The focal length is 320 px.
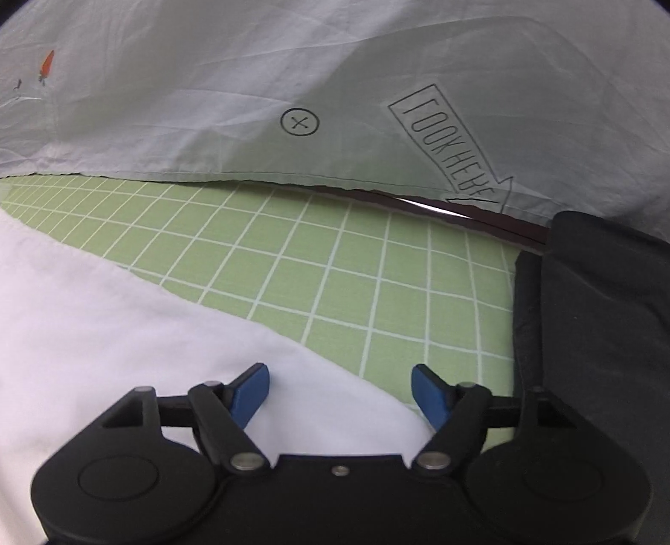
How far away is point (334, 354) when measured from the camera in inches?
7.19

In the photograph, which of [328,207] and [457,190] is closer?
[457,190]

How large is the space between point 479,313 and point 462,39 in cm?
19.2

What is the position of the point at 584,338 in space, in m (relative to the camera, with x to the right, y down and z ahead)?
(0.154, 0.038, 0.149)

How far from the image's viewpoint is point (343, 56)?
0.18 metres

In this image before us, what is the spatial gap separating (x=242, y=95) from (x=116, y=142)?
0.20 m

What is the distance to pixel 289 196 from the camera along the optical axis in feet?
0.97

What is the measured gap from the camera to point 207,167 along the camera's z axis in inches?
10.97

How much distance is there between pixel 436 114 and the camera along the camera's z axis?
0.20m

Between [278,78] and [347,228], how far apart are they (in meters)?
0.14

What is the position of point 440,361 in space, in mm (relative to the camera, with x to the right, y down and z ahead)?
(65, 55, 185)

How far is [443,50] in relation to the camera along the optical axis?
0.522 feet

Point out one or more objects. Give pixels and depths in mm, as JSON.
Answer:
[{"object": "green gridded mat", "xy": [337, 268], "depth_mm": 234}]

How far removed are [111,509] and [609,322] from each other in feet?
0.84

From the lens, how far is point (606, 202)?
0.652 ft

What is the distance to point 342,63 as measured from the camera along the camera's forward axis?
7.23 inches

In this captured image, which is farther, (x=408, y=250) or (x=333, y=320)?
(x=408, y=250)

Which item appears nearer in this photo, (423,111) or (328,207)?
(423,111)
